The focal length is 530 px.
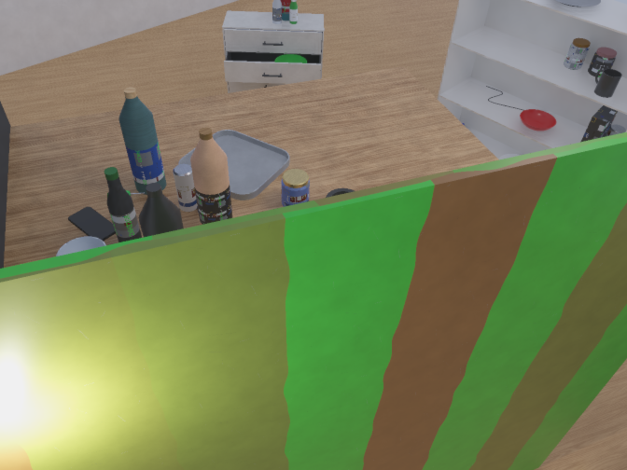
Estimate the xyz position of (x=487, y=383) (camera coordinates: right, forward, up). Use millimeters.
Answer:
(388, 1198, -332)

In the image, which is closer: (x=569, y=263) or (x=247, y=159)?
(x=569, y=263)

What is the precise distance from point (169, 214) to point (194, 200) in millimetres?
368

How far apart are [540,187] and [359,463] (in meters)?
0.802

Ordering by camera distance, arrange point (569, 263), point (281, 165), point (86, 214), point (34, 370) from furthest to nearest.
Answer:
point (281, 165) > point (86, 214) > point (569, 263) > point (34, 370)

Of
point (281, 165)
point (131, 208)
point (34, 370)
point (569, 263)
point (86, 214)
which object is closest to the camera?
point (34, 370)

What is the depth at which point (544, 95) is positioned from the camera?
2.599 m

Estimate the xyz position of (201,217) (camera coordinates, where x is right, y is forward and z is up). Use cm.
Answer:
(-29.4, 139.1, 4.5)

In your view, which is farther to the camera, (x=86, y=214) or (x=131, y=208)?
(x=86, y=214)

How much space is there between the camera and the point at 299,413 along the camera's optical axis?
0.968m

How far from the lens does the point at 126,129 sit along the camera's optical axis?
4.571 ft

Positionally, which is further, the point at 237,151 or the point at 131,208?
the point at 237,151

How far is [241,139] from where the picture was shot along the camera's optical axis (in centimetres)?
175.6

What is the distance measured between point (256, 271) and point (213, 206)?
2.340 ft

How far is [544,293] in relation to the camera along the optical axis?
0.992m

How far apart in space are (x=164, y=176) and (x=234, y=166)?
21.6 centimetres

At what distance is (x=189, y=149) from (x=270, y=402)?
1.033 metres

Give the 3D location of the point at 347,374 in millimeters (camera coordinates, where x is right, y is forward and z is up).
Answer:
(59, 933, -243)

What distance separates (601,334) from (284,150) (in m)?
1.009

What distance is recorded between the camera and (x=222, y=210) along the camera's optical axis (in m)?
1.365

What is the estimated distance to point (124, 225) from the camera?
1.332 metres

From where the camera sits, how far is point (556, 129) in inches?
98.63

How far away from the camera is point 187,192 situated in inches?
56.89
